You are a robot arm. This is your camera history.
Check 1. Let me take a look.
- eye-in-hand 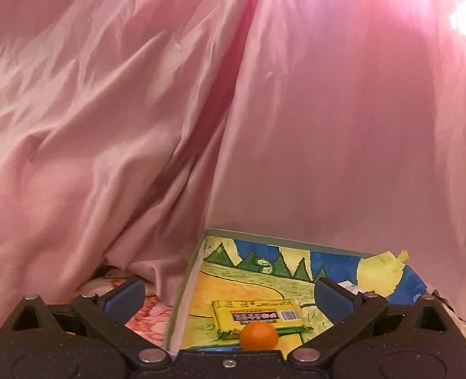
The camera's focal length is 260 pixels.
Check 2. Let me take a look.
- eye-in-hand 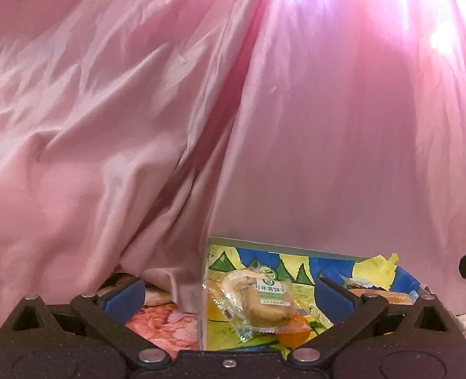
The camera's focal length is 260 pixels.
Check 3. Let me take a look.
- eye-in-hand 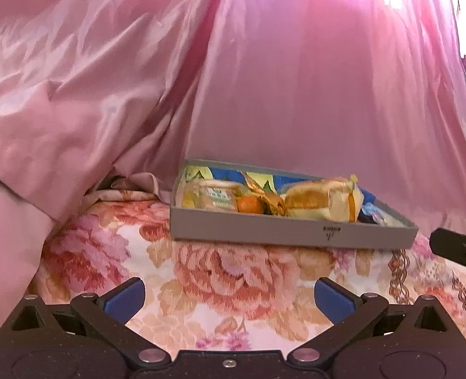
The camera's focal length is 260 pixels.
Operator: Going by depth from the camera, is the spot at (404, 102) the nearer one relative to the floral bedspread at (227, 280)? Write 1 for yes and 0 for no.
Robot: 0
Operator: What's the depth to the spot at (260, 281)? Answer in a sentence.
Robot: I'd say 29.0 cm.
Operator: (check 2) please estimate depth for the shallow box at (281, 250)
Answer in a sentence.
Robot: The shallow box at (281, 250) sits about 43.0 cm away.
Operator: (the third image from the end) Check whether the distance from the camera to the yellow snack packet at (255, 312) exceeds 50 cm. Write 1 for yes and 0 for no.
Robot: 0
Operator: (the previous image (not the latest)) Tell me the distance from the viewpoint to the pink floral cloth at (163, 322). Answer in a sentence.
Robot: The depth is 23.5 cm.
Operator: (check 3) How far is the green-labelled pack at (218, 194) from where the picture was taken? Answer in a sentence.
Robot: It's roughly 31.9 cm from the lens.
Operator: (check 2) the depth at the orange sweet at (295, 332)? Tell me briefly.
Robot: Estimated at 20.9 cm.
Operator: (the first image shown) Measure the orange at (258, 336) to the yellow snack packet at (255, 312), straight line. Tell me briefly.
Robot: Around 5.7 cm, point to point.
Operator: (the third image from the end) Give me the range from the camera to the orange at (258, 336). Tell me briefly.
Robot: About 20.9 cm.
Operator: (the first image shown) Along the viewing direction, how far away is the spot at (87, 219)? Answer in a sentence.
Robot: It's about 23.8 cm away.
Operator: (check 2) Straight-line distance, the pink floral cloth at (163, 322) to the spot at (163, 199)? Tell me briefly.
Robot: Roughly 17.0 cm in a straight line.
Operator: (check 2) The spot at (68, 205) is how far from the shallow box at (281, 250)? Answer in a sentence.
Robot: That's roughly 33.5 cm.
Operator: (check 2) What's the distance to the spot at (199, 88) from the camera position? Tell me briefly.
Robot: 39.9 cm from the camera.
